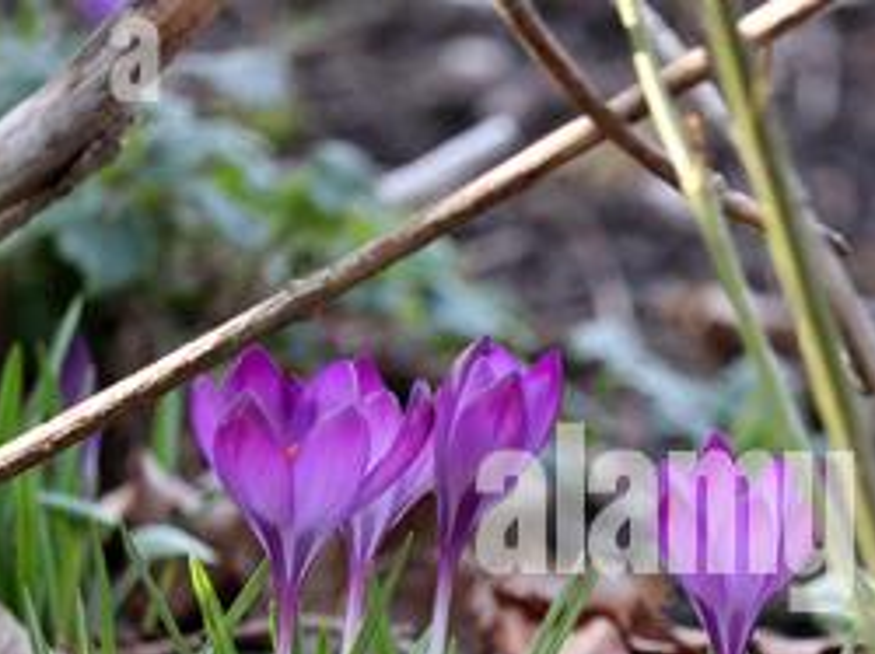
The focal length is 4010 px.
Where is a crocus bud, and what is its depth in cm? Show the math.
Position in the image: (393, 494)
Edge pixels: (351, 645), (418, 382)
Apparent span = √((418 - 351)² + (645 - 382)²) = 271 px
Actual span ≈ 4.7 cm
Distance from the camera = focal length × actual span / apparent span = 4010 × 4.7 / 271 = 69.5 cm
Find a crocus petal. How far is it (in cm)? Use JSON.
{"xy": [729, 540], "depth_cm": 66.3}
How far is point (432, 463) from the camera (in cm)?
69.4
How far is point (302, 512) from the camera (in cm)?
67.7
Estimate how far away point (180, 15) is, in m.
0.781
